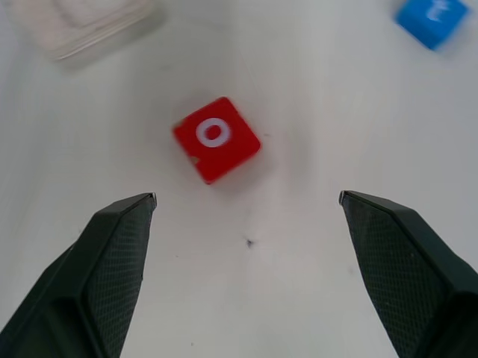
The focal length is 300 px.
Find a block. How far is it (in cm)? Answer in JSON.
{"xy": [216, 138], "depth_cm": 15.5}
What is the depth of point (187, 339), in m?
0.156
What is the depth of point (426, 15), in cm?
18.5
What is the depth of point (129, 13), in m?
0.184
